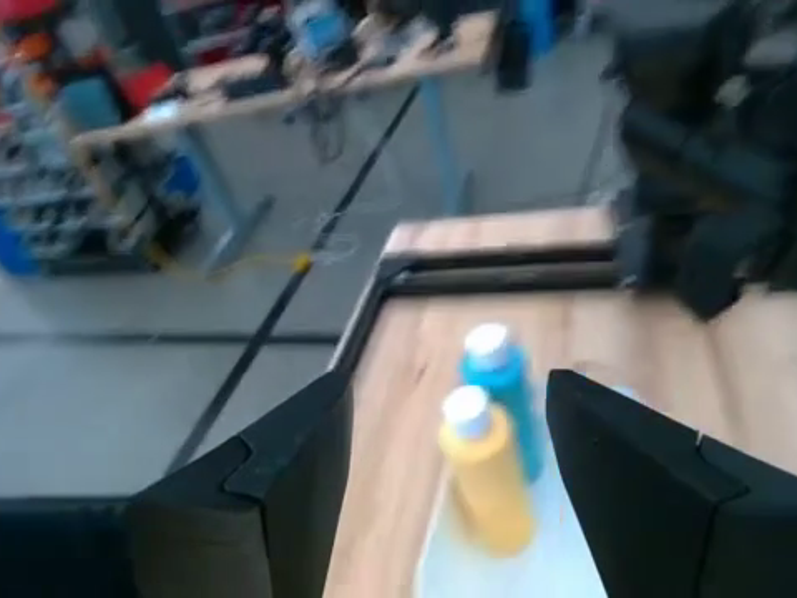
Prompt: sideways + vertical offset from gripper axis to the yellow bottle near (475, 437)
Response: Right by 3.5 centimetres, down by 14.5 centimetres.

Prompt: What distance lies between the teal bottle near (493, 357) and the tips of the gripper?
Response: Approximately 28.7 centimetres.

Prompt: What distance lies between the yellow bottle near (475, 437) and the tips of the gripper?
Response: Approximately 25.1 centimetres.

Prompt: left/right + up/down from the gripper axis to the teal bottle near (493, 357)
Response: Right by 5.4 centimetres, down by 11.5 centimetres.

